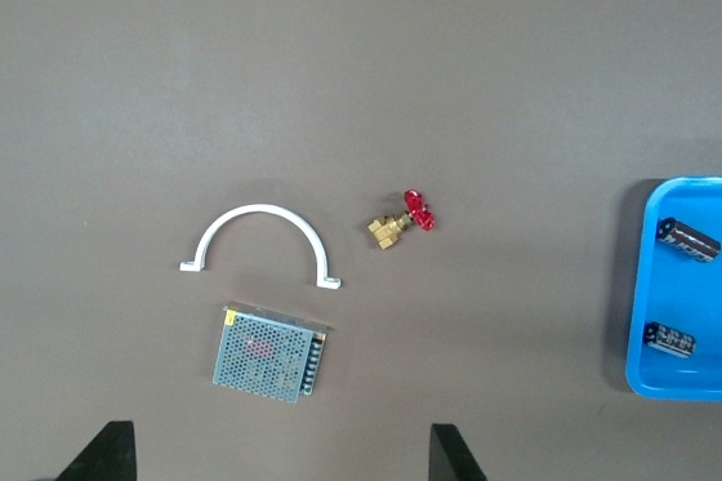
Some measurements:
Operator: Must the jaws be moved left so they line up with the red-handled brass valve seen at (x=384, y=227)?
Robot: no
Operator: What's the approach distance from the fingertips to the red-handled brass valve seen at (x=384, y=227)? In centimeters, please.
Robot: Moving straight along its axis, the tool tip reaches the level of the red-handled brass valve seen at (x=384, y=227) after 44 cm.
